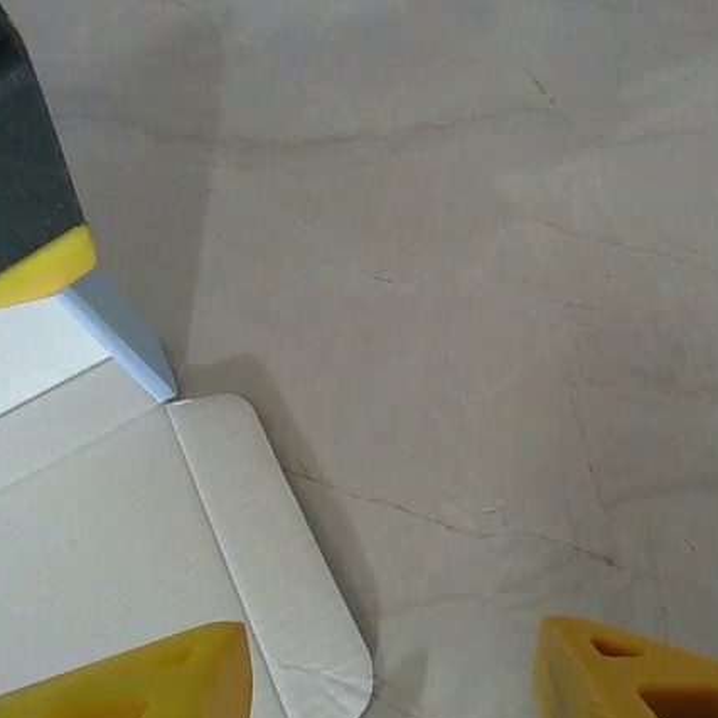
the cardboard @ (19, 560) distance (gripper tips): 17.4cm
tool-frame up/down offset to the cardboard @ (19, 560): down 6.9cm
